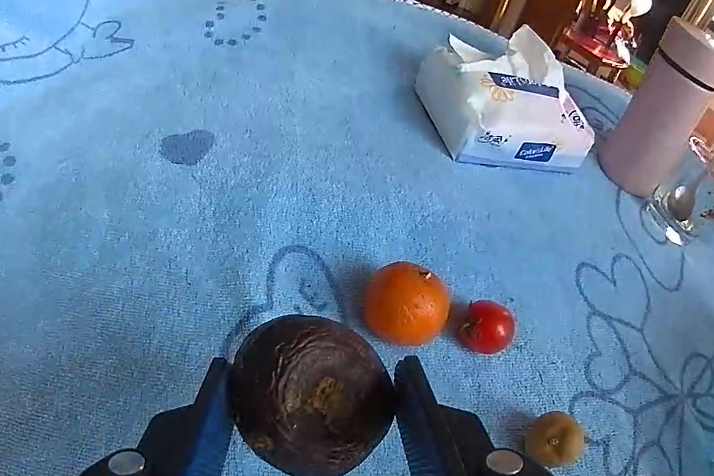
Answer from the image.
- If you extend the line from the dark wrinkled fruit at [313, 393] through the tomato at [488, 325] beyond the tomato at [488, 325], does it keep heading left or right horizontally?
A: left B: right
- B
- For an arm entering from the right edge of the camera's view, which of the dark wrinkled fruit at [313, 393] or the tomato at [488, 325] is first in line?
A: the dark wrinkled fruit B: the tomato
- B
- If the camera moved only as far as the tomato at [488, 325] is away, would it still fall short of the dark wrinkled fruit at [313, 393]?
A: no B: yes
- A
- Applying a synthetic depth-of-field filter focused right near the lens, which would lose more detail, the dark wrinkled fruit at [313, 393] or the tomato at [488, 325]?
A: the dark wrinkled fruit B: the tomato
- B
